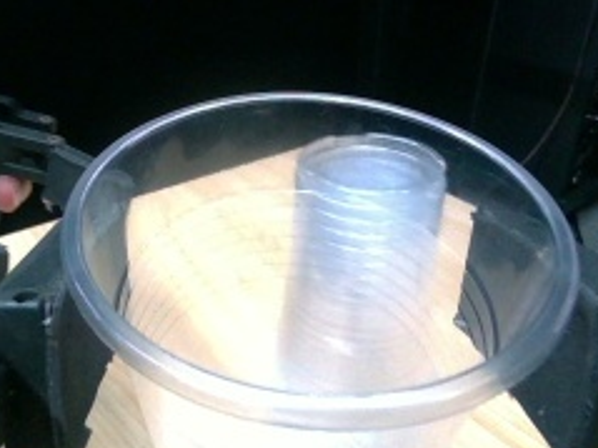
From the viewpoint, the point at [571, 201] is farther than the point at [143, 33] by approximately 514 mm.
From the viewpoint, the point at [586, 8] is farther than the point at [48, 1] by approximately 313 mm.
From the viewpoint, the point at [101, 43] is farther than the point at [18, 319] by approximately 917 mm.
From the lens, the point at [571, 208] is about 1545 mm away.
A string stretched from the point at [571, 208] to the point at [571, 201] would measure 20 mm.
The distance separating the point at [101, 43] and the point at [18, 319] is roughly 1036 mm.
